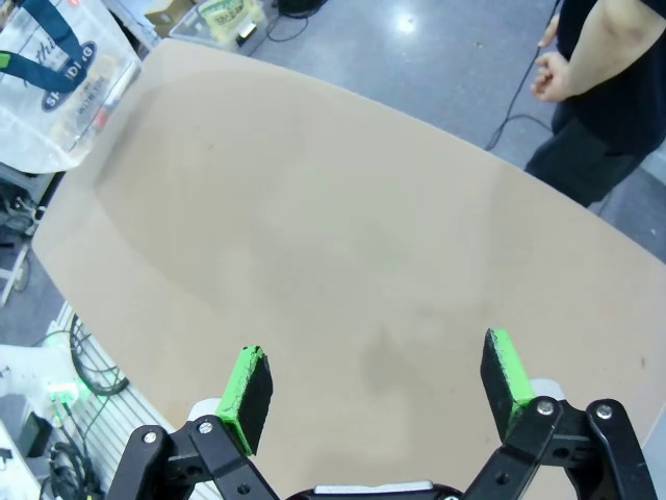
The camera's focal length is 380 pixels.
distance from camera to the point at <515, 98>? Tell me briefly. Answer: 1.384 m from the camera.
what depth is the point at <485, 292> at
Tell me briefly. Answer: Somewhere near 0.464 m.
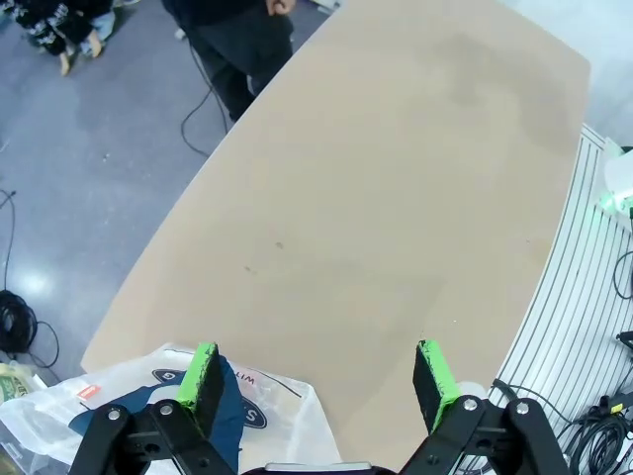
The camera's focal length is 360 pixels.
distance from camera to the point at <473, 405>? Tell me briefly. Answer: 0.092 m from the camera.
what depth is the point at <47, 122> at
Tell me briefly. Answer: Somewhere near 1.514 m.
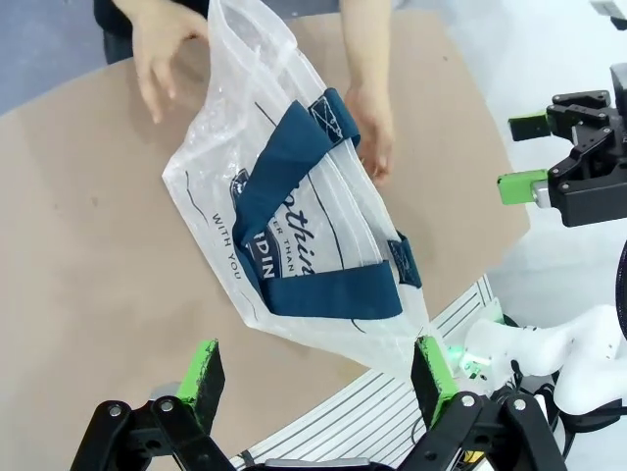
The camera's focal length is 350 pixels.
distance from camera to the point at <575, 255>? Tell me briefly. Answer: 0.961 m from the camera.
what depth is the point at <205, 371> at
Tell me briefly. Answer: Somewhere near 0.117 m.
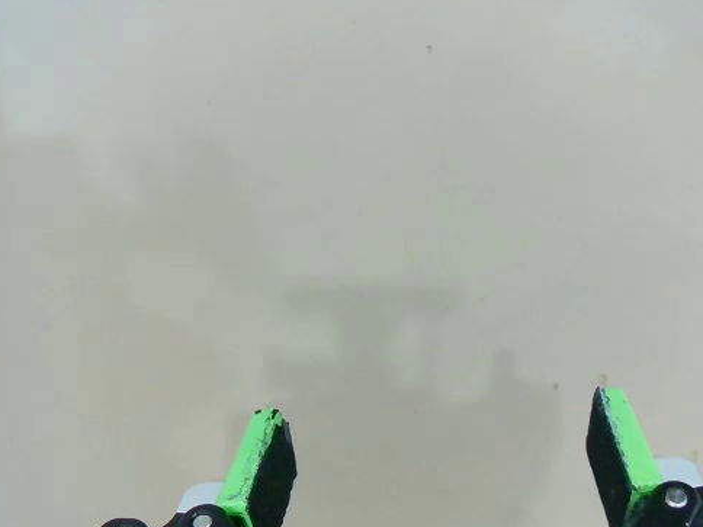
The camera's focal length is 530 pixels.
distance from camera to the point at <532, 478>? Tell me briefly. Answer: 0.237 m from the camera.
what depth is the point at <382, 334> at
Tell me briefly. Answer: Somewhere near 0.256 m.
